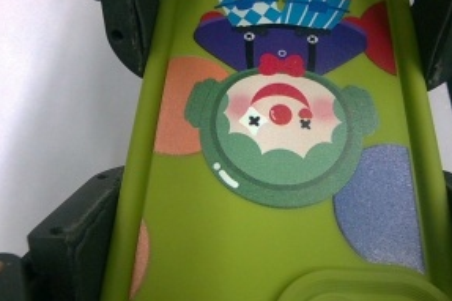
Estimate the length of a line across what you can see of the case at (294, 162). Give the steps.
Actual size ≈ 6.9 cm
Opposite edges: (126, 162), (440, 162)
Size in pixels = 440 - 126 = 314 px
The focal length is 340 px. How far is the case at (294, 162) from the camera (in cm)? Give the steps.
Distance from the camera = focal length * actual size / size in pixels = 340 * 6.9 / 314 = 7.5 cm
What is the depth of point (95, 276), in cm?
6.5
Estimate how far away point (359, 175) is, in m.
0.074
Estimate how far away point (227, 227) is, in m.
0.070
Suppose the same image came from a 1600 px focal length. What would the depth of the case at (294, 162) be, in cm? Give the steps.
Distance from the camera = focal length * actual size / size in pixels = 1600 * 6.9 / 314 = 35.2 cm
